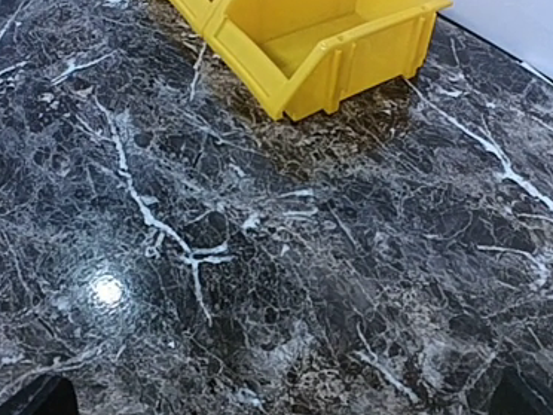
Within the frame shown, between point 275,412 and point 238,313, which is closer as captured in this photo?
point 275,412

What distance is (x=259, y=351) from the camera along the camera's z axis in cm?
29.4

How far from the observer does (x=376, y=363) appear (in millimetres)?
291

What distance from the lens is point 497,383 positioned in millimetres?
282

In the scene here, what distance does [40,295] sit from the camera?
0.307 meters

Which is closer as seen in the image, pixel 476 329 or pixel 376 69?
pixel 476 329

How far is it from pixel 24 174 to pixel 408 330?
0.983ft

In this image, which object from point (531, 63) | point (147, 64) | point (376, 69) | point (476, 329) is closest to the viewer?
point (476, 329)

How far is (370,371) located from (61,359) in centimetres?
18.5

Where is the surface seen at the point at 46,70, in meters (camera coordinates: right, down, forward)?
(-0.218, -0.125, 0.435)

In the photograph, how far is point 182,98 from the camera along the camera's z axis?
0.415 meters

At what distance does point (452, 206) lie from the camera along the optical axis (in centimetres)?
35.9

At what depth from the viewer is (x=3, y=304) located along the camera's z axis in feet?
0.988

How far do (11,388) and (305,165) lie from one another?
25.6cm

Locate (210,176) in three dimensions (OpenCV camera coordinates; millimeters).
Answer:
(-48, -22, 369)

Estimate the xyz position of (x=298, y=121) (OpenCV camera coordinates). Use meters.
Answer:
(0.017, -0.069, 0.403)

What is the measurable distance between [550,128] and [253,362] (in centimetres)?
32.7

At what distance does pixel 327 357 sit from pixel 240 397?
0.056 metres

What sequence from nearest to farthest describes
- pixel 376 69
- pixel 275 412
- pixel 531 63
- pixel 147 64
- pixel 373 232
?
pixel 275 412
pixel 373 232
pixel 376 69
pixel 147 64
pixel 531 63

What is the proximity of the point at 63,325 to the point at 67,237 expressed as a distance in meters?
0.065

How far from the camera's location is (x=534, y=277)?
32.5cm

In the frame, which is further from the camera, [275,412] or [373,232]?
[373,232]

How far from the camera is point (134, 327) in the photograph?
29.9cm
